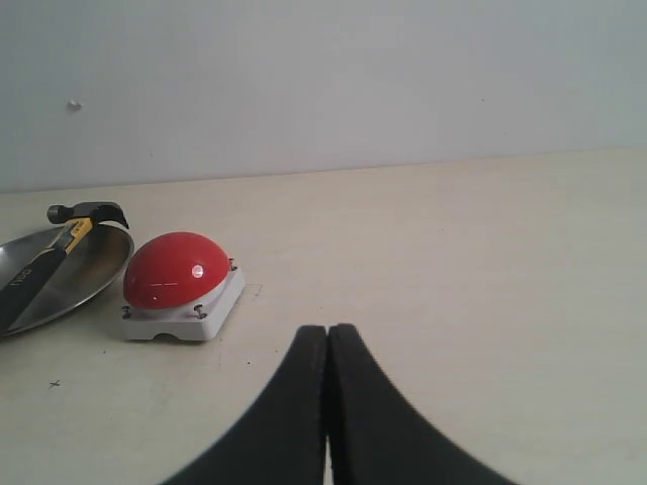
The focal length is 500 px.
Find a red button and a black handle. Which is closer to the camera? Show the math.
Red button: at (176, 268), depth ≈ 41.1 cm
Black handle: at (21, 290), depth ≈ 46.7 cm
Comparison: 41.1 < 46.7
Closer to the camera: red button
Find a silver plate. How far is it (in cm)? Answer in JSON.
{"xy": [99, 257], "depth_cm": 56.4}
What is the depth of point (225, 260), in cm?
44.3
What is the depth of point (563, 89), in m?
0.62
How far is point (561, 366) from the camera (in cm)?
35.3
